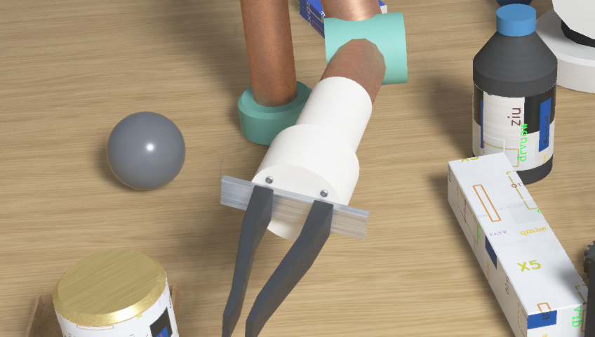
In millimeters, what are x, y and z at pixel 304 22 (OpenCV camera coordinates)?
(8, -159, 1138)

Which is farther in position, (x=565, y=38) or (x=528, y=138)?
(x=565, y=38)

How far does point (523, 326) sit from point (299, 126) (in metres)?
0.198

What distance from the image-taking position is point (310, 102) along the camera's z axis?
2.263 ft

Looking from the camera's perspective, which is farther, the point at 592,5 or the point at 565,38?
the point at 565,38

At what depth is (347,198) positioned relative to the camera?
2.077 feet

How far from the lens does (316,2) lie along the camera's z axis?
111.1 centimetres

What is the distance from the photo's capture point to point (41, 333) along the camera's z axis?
0.750 m

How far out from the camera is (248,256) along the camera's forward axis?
57.8cm

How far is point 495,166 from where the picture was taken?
0.807 m

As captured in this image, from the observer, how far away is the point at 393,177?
2.875ft

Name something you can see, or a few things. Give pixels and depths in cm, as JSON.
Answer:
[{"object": "bottle", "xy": [516, 95], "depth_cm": 80.4}]

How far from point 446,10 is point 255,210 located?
1.931 feet

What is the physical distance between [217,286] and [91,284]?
18.9cm

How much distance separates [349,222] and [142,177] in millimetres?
289

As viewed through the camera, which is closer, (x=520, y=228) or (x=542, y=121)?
(x=520, y=228)

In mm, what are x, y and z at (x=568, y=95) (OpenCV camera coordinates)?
(249, -67, 959)

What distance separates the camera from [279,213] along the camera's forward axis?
63.1 cm
